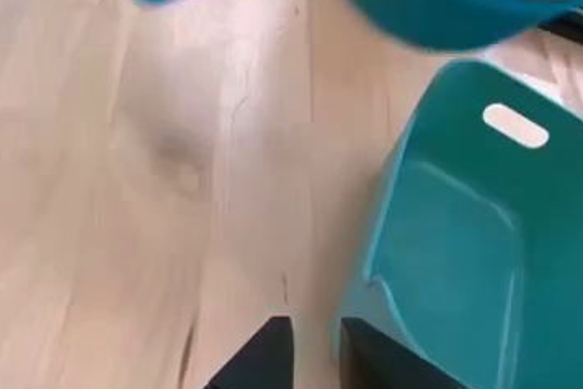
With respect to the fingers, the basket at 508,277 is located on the right.
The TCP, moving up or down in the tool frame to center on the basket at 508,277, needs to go 0.04 m down.
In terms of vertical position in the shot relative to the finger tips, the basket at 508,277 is further up.
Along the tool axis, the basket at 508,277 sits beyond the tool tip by 0.14 m.
